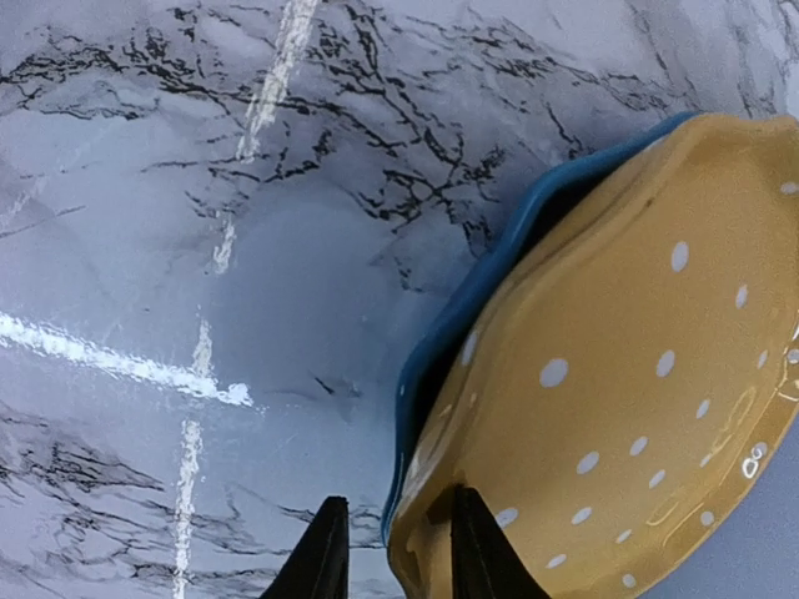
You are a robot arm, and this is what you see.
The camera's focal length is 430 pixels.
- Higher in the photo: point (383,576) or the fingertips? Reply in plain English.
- In the photo, the fingertips appear higher than point (383,576).
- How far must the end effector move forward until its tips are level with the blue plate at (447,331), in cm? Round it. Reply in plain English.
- Along the tool axis, the blue plate at (447,331) sits beyond the tool tip by 4 cm.
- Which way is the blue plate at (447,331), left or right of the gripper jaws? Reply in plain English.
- Relative to the gripper, the blue plate at (447,331) is on the right.
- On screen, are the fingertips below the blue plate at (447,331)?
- Yes.
